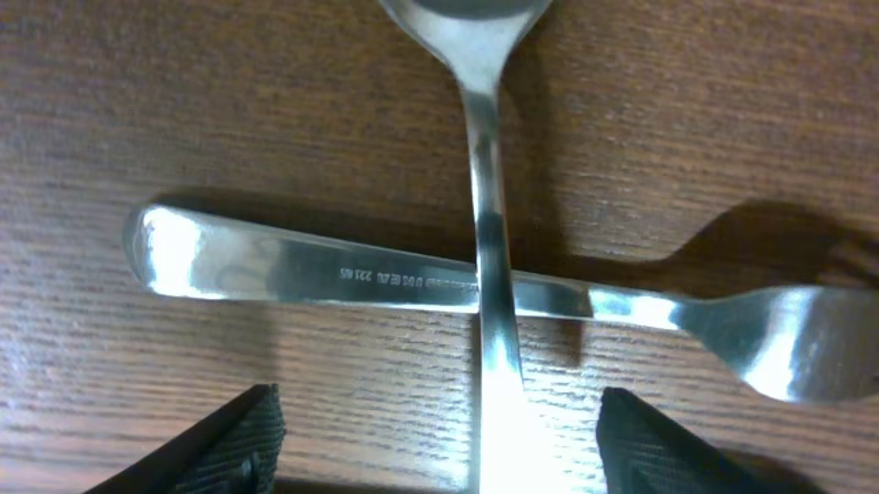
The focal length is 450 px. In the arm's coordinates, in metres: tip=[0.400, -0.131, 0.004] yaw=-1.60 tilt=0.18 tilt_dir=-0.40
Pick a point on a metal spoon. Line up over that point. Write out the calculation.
Metal spoon: at (791, 335)
Where the gripper would land: (431, 379)
Error right in the picture: about 0.070 m
Error up in the picture: about 0.019 m
Picture right, in the arm's axes = (cos(yaw), sin(yaw)) = (cos(-1.60), sin(-1.60)) = (-0.029, -1.000)
Picture up, in the arm's axes = (-sin(yaw), cos(yaw)) = (1.000, -0.029)
Move = error right * picture right + error up * picture up = 0.070 * (-0.029, -1.000) + 0.019 * (1.000, -0.029) = (0.017, -0.071) m
Target = tip + move = (0.400, -0.131) + (0.017, -0.071) = (0.417, -0.202) m
Length of the move = sqrt(0.017^2 + (-0.071)^2) = 0.073 m
Already lined up (within 0.02 m)? 0.073 >= 0.02, so no
